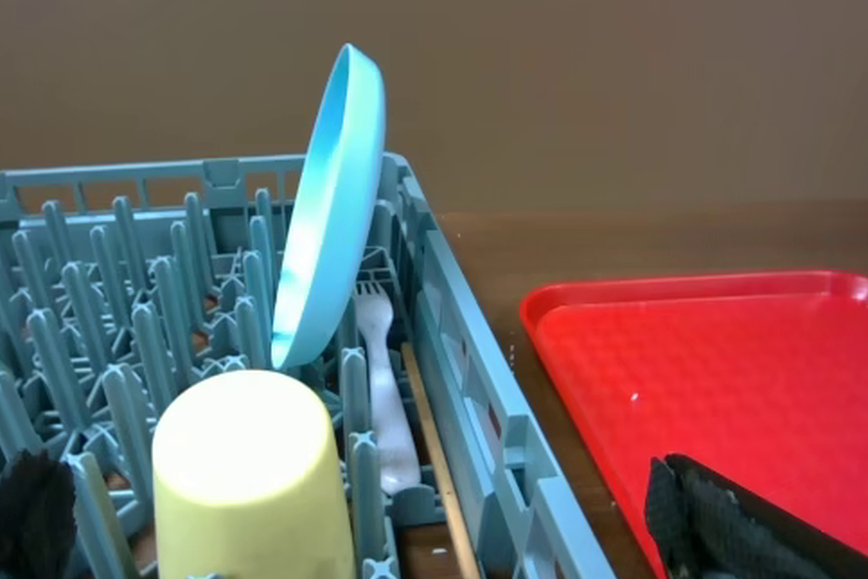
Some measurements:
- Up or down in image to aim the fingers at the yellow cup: down
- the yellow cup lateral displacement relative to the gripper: 31 mm to the left
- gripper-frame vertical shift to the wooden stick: 140 mm down
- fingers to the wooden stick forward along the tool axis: 103 mm
